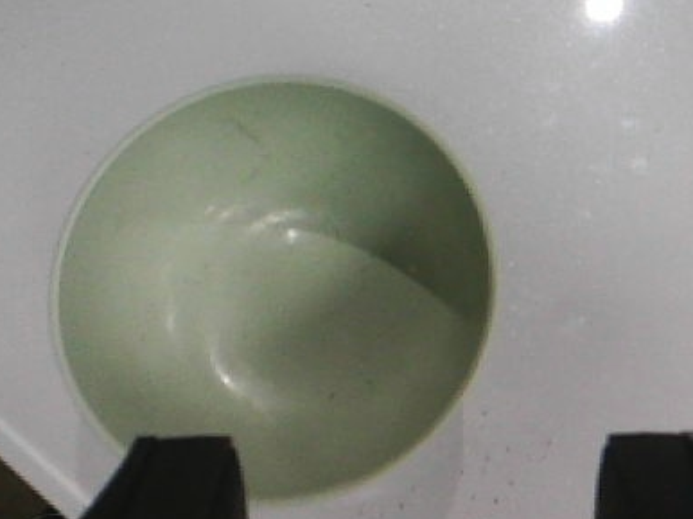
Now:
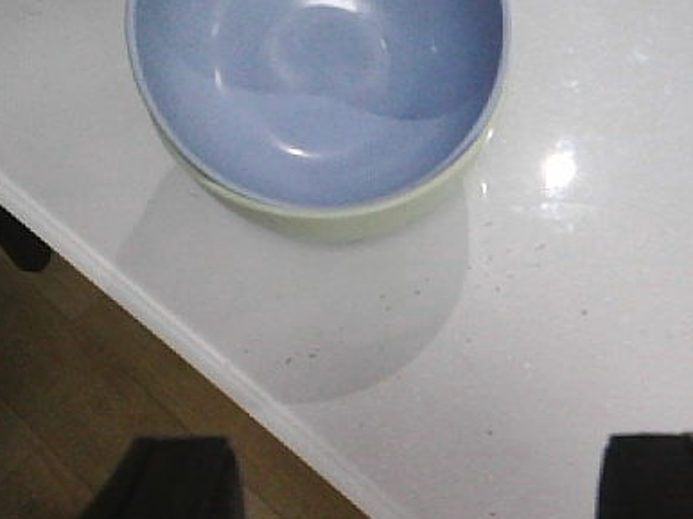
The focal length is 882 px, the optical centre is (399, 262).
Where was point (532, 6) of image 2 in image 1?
[539, 98]
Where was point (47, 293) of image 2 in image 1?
hidden
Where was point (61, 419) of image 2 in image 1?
hidden
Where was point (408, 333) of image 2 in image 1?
out of view
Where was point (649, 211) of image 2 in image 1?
[677, 385]
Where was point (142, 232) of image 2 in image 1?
[89, 427]
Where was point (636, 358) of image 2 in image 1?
out of view
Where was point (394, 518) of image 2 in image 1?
out of view
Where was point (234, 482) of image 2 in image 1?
on the gripper
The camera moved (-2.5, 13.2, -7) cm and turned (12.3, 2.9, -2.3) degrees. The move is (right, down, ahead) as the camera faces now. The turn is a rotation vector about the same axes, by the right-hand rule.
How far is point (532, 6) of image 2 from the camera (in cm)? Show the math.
In image 1: (539, 98)
Lens distortion: small
Without the rotation = (539, 98) rotated by (-12.3, -2.9, 2.3) degrees = (494, 294)
Disparity in y = 294 − 6 = 288 px
Pixels from centre = 294 − 262 = 32 px
Depth = (focal length × move down − pixels from centre × move ahead) ÷ disparity = (882 × 13.2 − 32 × (-7)) ÷ 288 = (11642.4 − (-224)) ÷ 288 = 11866.4 ÷ 288 = 41.2 cm
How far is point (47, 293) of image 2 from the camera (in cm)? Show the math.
In image 1: hidden, so can't triangulate
Estimated depth ≈ 116.6 cm
